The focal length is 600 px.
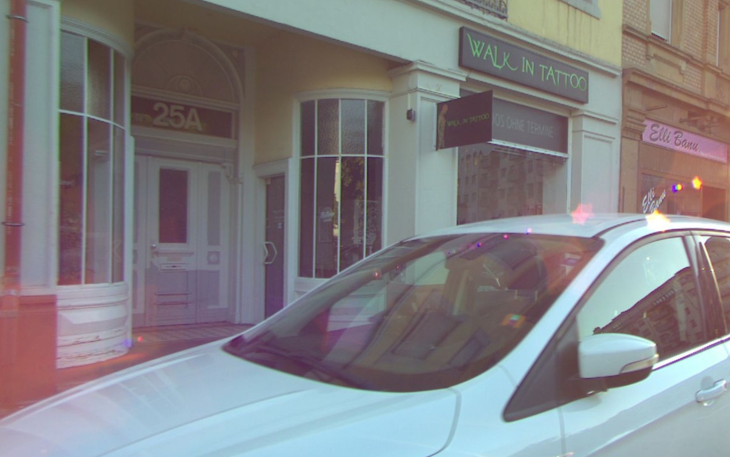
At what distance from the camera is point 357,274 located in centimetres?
284

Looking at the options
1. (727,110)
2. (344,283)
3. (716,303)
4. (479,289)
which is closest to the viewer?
(344,283)

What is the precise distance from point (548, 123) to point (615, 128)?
145 cm

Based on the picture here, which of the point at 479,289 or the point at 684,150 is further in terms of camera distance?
the point at 684,150

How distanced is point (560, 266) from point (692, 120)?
1224 centimetres

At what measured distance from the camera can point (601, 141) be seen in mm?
10205

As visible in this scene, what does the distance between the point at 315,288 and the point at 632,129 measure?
951 cm

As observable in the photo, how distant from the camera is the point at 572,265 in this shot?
1.99 meters

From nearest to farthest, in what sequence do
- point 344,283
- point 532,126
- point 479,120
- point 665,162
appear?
point 344,283, point 479,120, point 532,126, point 665,162

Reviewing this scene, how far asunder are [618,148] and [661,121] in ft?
5.41

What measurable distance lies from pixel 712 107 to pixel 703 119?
273 millimetres

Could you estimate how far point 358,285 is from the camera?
2865 mm

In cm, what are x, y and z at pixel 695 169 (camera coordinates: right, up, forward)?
(694, 120, 1208)

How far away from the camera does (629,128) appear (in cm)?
1063

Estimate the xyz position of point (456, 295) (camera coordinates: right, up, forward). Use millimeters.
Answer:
(539, -379, 3495)

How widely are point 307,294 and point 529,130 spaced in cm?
730

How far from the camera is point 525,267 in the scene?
202 cm

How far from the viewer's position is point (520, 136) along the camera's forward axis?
9239 mm

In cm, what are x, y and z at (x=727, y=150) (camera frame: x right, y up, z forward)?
(825, 170, 1305)

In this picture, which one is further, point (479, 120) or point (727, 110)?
point (727, 110)

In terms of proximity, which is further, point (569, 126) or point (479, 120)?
point (569, 126)

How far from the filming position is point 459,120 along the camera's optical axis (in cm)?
760

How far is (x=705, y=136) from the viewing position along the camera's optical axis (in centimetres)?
1236
